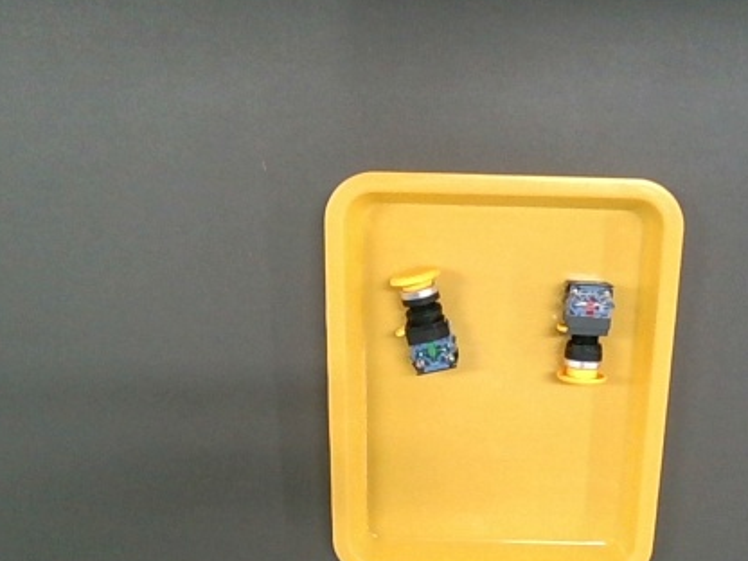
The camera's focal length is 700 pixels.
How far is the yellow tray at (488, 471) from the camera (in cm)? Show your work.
Real span: about 26.4 cm
Edges: (330, 374), (668, 384)
Span in the image = sqrt((668 - 330)^2 + (384 - 374)^2) = 338 px
Distance from the camera = focal length * real span / span in the image = 700 * 26.4 / 338 = 54.7 cm
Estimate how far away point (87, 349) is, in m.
0.574
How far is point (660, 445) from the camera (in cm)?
55.1
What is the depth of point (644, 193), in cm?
50.9
